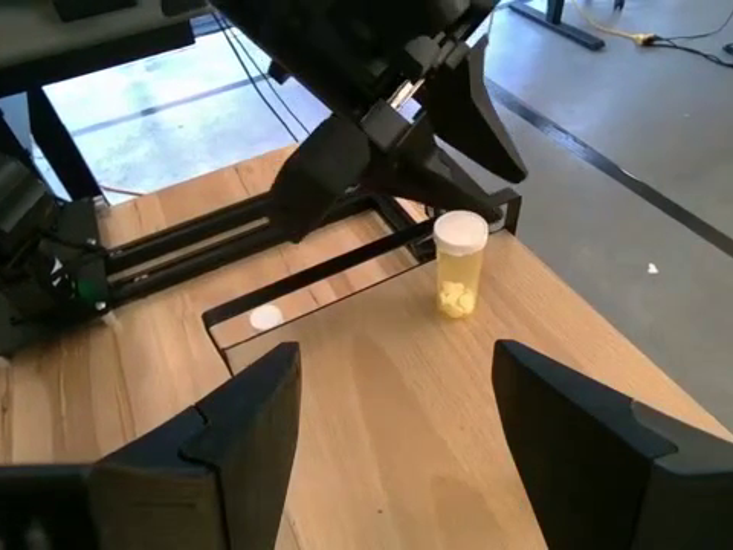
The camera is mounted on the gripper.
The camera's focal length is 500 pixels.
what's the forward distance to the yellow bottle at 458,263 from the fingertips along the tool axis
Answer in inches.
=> 5.4
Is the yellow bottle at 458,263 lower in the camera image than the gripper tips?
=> no
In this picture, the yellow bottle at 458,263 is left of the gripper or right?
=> right
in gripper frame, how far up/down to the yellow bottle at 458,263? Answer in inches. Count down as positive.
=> 1.0
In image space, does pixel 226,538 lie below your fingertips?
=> yes
